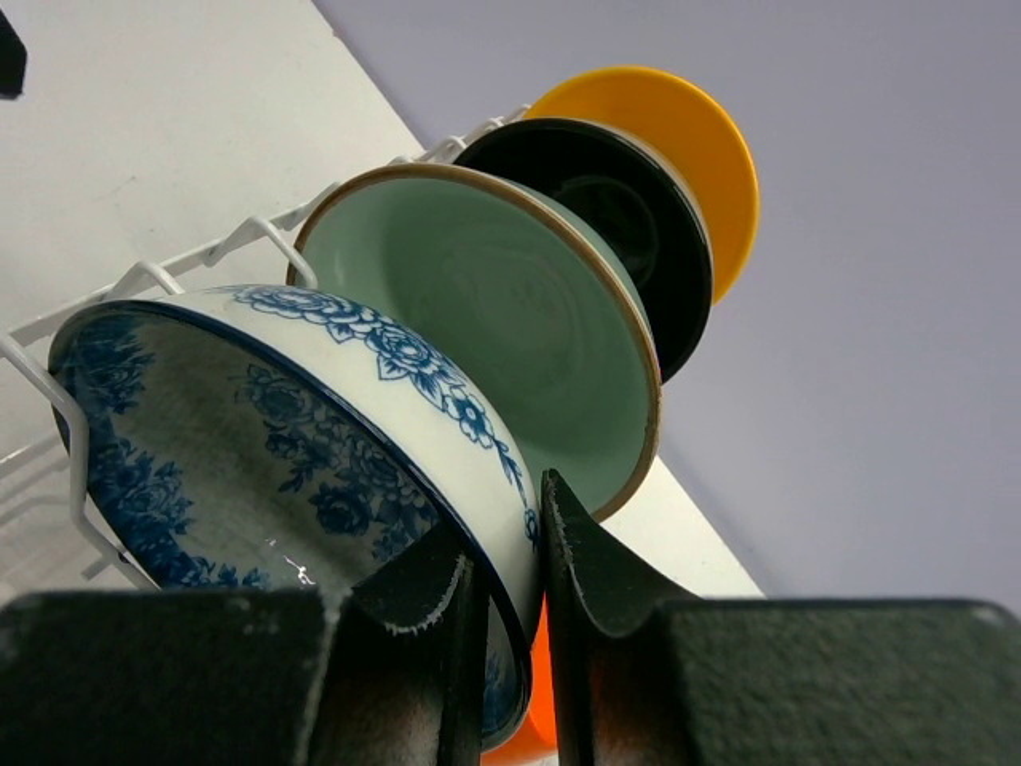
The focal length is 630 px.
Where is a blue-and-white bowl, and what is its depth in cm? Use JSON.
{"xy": [273, 433], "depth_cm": 17.4}
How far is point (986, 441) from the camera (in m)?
0.603
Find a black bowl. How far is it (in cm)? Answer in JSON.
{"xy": [638, 209], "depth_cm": 23.0}
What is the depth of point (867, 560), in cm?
73.0
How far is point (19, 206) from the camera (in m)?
0.385
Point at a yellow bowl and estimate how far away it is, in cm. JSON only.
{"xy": [710, 144], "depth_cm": 27.8}
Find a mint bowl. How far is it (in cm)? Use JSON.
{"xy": [480, 319], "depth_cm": 19.6}
